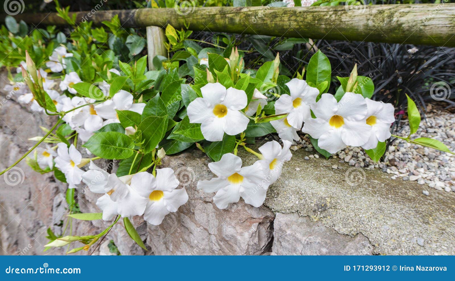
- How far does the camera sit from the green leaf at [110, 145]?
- 0.416 m.
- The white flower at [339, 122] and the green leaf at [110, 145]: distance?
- 0.314 m.
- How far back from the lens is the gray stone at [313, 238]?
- 0.390 m.
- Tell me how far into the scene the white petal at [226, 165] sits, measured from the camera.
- 0.367 m.
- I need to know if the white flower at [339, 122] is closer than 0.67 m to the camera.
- Yep.
